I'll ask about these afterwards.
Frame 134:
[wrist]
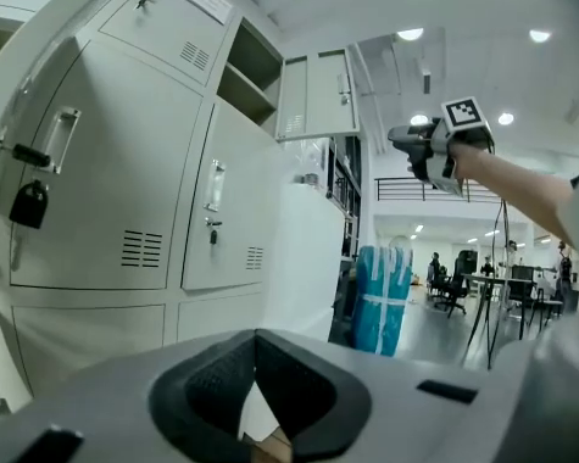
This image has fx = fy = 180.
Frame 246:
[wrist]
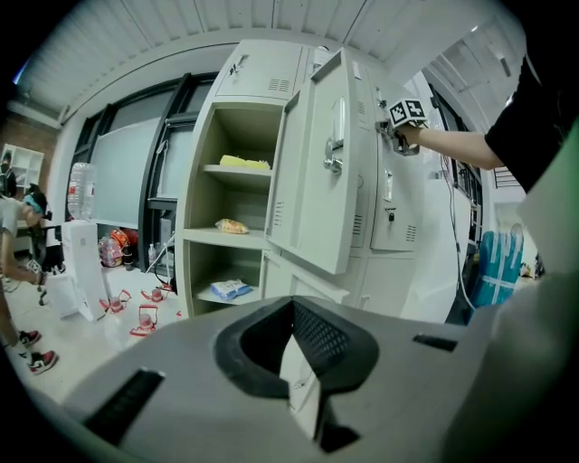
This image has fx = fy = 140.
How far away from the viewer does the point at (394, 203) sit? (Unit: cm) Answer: approx. 40.8 cm
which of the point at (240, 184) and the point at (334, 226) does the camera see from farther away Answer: the point at (240, 184)
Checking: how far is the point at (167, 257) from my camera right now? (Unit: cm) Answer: approx. 67.4 cm
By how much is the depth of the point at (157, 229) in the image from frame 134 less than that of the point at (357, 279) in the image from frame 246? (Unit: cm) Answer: 15.2 cm
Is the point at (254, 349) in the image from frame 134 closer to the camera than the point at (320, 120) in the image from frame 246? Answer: yes
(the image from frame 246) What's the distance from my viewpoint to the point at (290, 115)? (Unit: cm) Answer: approx. 33.7 cm
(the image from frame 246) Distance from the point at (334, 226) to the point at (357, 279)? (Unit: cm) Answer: approx. 35.4 cm
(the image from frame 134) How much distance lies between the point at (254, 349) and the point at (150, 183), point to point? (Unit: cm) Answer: approx. 30.8 cm
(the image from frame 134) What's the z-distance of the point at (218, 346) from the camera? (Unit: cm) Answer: approx. 7.9 cm
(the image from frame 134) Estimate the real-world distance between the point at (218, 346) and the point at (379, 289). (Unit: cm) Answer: approx. 154.4 cm
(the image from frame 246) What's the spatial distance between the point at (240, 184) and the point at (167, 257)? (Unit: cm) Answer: approx. 67.3 cm
